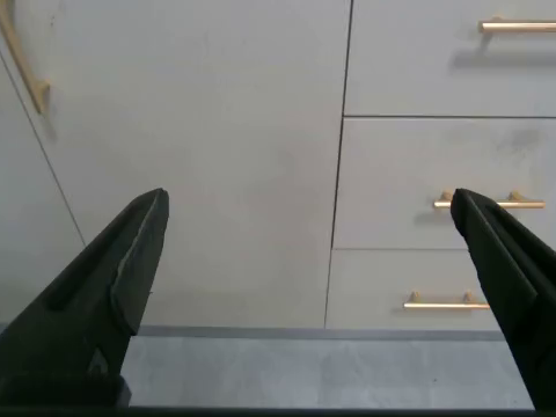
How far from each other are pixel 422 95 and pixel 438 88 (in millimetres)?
19

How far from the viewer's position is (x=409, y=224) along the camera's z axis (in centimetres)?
57.3

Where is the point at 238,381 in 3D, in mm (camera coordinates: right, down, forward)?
(-75, 328, 718)

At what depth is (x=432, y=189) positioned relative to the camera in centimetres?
53.0

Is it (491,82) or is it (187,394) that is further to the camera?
(187,394)

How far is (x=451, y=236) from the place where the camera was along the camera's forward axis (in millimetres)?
589

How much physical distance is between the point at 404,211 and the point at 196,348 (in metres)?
0.50

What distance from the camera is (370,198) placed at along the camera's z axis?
540 millimetres

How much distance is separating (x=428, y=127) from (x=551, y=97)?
0.15 meters

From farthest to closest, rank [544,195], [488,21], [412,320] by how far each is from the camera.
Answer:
[412,320]
[544,195]
[488,21]

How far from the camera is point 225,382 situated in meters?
0.72

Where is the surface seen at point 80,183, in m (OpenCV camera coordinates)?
(-0.286, -0.036, 0.553)

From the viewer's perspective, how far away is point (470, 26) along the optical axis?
395mm

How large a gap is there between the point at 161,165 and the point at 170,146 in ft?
0.11

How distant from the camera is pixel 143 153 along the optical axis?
0.52 m

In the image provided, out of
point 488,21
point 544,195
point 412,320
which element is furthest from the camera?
point 412,320

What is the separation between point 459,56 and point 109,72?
0.40m

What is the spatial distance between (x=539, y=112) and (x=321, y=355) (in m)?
0.55

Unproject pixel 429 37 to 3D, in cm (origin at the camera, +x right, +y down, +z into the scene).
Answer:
(16.2, -18.3, 40.2)

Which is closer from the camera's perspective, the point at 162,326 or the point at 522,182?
the point at 522,182

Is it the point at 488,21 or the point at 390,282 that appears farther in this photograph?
the point at 390,282

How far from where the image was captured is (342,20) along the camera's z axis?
1.281 ft

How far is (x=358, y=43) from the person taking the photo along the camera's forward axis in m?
0.41
